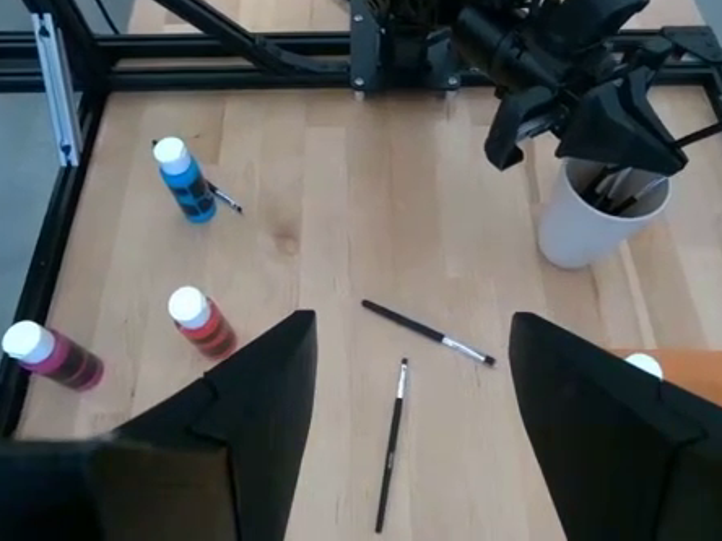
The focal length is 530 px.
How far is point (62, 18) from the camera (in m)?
0.529
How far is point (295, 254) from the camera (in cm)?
52.2
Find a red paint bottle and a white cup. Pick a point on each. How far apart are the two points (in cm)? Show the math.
Red paint bottle: pixel (49, 354), depth ~ 39.1 cm
White cup: pixel (584, 233), depth ~ 44.3 cm
Difference in the image plane ~ 43.0 cm
Depth difference = 44.3 - 39.1 = 5.2 cm
Straight-line distance = sqrt(difference in the image plane**2 + depth difference**2) = sqrt(43.0**2 + 5.2**2) = 43.3 cm
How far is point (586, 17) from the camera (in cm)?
35.5
